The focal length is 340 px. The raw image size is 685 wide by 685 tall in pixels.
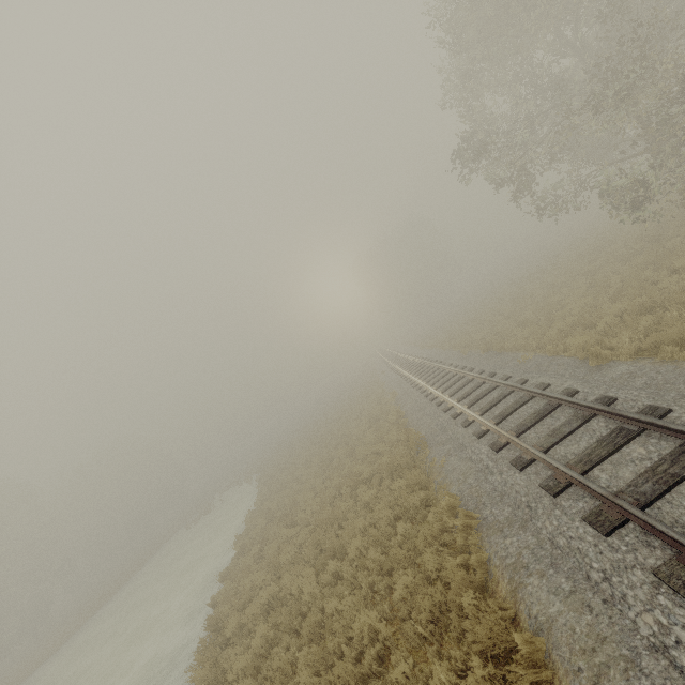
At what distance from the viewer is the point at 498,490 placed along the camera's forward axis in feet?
24.2

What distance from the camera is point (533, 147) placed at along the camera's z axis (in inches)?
733

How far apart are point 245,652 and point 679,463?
34.6 feet

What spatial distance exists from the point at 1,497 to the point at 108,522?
19.8m

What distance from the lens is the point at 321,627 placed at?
807 centimetres

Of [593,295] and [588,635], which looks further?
[593,295]

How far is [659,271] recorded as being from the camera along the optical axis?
12125mm

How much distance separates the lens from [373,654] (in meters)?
6.17

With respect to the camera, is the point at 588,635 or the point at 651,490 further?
the point at 651,490

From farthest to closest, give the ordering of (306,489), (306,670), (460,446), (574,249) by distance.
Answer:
(574,249) → (306,489) → (460,446) → (306,670)

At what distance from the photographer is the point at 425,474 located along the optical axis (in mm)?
11078

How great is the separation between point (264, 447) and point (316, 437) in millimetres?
28670

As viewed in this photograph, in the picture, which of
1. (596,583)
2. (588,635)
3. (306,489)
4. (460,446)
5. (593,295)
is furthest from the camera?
(306,489)

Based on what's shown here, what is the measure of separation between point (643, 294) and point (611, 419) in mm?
7204

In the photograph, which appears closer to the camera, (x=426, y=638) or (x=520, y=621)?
(x=520, y=621)

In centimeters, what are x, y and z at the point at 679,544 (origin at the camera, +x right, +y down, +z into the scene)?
(390, 234, 397)

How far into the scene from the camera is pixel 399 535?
8.66 m

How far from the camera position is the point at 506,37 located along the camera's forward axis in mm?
16562

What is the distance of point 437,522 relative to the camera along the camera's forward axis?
807cm
